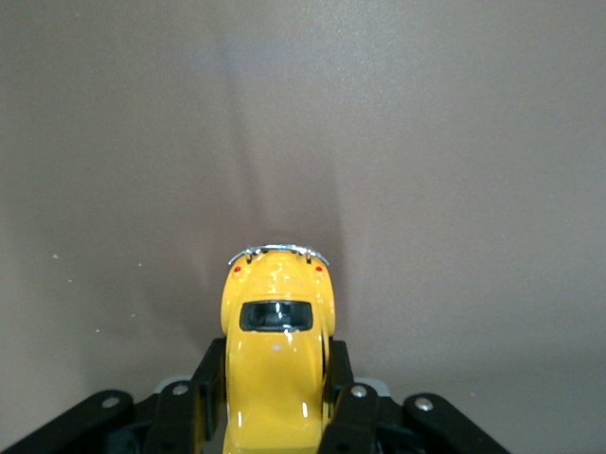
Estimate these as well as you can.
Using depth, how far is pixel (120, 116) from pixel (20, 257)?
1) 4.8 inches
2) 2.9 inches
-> 2
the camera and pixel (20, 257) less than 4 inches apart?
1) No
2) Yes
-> 1
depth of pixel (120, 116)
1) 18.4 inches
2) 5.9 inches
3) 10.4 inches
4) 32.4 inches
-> 2
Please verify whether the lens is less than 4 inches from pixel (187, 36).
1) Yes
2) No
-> 2
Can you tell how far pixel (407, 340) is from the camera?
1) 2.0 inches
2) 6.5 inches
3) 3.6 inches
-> 2
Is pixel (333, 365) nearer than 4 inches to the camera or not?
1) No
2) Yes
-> 1
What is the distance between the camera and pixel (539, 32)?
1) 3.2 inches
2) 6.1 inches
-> 2
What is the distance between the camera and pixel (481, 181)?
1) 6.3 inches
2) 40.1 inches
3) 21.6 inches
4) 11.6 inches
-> 1
